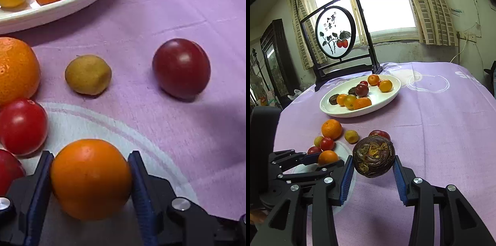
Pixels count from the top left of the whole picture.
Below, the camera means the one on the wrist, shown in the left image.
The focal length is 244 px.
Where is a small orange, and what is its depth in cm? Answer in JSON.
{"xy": [92, 178], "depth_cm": 9.6}
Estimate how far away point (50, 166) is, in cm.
10.8
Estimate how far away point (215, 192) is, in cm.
12.1
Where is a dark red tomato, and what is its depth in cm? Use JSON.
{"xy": [181, 68], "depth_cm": 14.0}
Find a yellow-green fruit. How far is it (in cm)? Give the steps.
Pixel: (88, 75)
Edge pixels: (68, 64), (108, 85)
Size in pixels = sqrt((108 - 68)**2 + (85 - 64)**2) = 45 px
Actual size ~ 2.8 cm
Depth = focal length * actual size / size in pixels = 244 * 2.8 / 45 = 15.2 cm
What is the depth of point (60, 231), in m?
0.11
